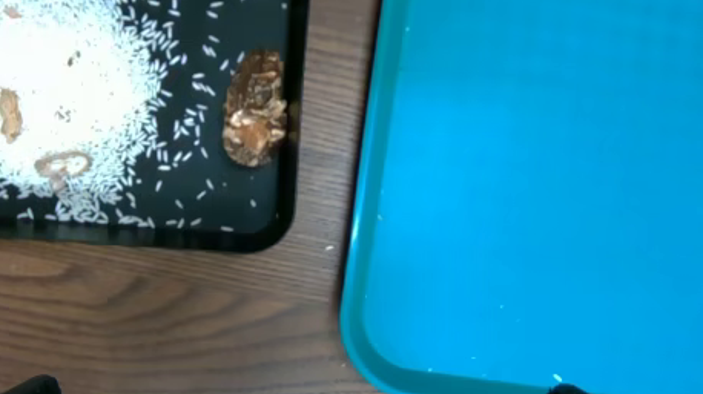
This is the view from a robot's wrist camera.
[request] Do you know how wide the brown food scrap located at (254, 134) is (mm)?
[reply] 32 millimeters
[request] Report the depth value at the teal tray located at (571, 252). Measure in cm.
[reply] 29.9 centimeters
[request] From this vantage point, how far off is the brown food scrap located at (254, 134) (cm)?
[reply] 27.0 centimeters
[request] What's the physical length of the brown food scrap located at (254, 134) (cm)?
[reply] 6.1 centimeters
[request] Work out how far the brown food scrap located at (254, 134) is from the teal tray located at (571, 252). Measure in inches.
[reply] 7.9 inches
